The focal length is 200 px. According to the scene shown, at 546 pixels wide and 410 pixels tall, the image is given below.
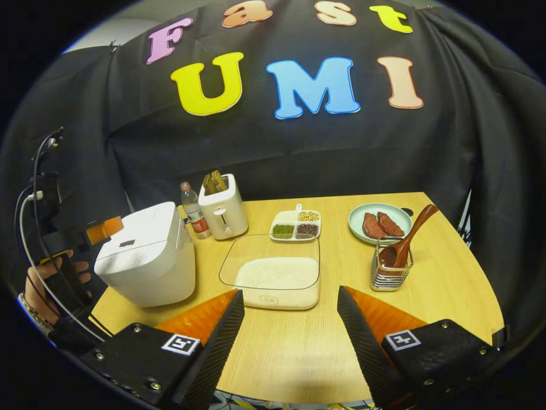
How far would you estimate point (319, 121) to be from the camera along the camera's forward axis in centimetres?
73.3

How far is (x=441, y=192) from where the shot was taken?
2.192ft

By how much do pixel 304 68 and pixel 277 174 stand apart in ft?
1.80

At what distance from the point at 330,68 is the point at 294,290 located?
2.866 feet

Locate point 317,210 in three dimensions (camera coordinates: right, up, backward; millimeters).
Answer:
(163, -25, -724)

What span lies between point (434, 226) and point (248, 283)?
600 millimetres

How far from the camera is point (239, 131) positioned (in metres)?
0.80

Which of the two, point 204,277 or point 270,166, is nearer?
point 204,277

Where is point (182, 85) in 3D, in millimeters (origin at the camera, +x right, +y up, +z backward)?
(-414, 596, -666)

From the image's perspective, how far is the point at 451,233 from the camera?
433 millimetres

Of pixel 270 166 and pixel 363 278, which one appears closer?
pixel 363 278

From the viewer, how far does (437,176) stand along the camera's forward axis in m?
0.66

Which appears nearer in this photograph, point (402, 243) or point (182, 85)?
point (402, 243)

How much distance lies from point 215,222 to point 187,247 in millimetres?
143

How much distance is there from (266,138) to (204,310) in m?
0.80

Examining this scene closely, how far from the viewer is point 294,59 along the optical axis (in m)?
0.60

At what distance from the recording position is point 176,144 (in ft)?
2.75

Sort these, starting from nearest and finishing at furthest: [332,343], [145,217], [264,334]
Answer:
[332,343]
[264,334]
[145,217]

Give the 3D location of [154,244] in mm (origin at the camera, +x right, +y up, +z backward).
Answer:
(-259, -95, -373)

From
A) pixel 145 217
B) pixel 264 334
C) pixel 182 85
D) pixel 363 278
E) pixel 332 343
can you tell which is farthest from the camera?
pixel 182 85

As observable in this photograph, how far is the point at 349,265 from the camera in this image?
18.36 inches

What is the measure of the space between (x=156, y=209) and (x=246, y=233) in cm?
31.8

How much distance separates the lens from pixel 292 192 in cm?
91.6
